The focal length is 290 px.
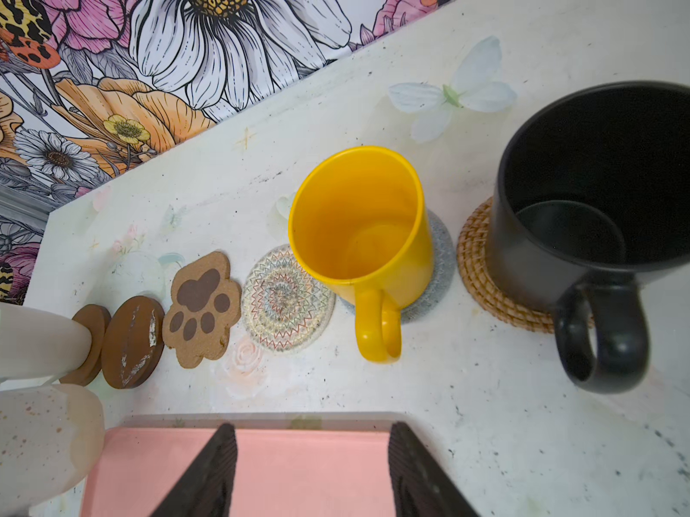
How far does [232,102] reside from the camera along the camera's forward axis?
0.43 m

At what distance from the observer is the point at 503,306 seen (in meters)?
0.22

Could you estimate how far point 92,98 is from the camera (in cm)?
39.4

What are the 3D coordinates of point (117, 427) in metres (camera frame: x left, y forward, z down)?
(0.268, 0.302, 0.186)

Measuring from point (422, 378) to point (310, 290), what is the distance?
0.392 feet

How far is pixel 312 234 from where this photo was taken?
0.20 metres

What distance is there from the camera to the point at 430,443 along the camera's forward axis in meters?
0.21

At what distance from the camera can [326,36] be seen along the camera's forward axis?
1.229ft

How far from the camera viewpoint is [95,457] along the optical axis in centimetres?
22.6

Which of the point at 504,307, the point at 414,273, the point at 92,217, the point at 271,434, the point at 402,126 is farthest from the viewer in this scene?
the point at 92,217

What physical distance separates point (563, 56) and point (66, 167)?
0.74 metres

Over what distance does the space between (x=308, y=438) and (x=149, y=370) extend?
218mm

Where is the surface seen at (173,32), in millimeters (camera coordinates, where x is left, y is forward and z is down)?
(209, 342, -255)

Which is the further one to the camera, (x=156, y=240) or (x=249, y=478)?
(x=156, y=240)

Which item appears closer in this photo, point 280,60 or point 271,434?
point 271,434

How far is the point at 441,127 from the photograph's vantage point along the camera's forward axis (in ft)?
0.96

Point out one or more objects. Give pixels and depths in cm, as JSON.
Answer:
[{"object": "speckled white mug", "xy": [8, 447], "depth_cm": 17.2}, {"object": "bare dark brown coaster", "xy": [133, 343], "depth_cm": 32.8}, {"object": "paw-shaped coaster", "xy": [202, 308], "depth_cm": 31.4}]

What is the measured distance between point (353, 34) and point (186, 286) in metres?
0.36
